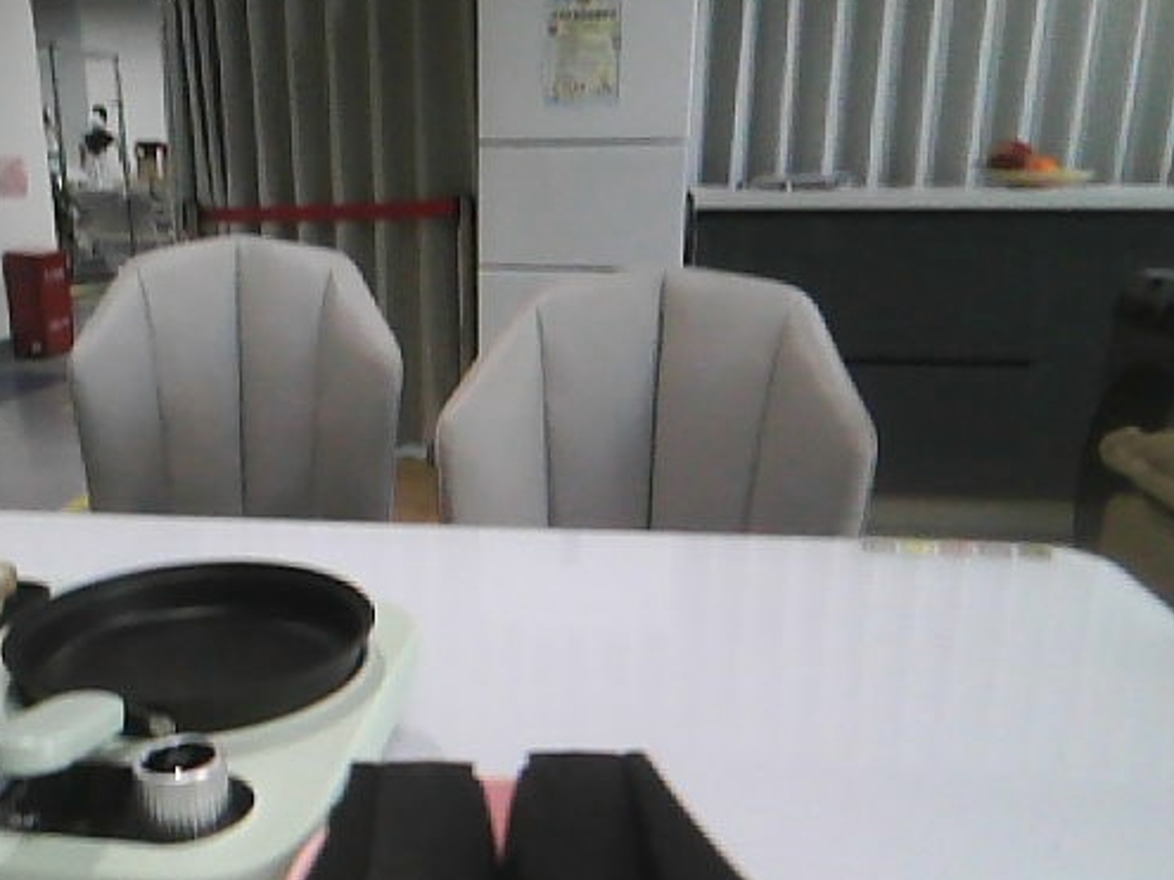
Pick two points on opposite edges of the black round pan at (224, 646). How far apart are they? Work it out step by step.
True size ≈ 15.8 cm
Edges: (3, 646), (364, 646)
Size in pixels = 364 - 3 = 361 px
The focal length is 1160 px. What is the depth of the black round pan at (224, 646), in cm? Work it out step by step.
Depth = focal length × true size / size in pixels = 1160 × 15.8 / 361 = 50.8 cm
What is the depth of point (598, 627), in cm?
73.4
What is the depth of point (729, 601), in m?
0.774
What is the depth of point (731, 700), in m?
0.634
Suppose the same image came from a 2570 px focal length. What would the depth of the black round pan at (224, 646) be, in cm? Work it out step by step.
Depth = focal length × true size / size in pixels = 2570 × 15.8 / 361 = 112.5 cm
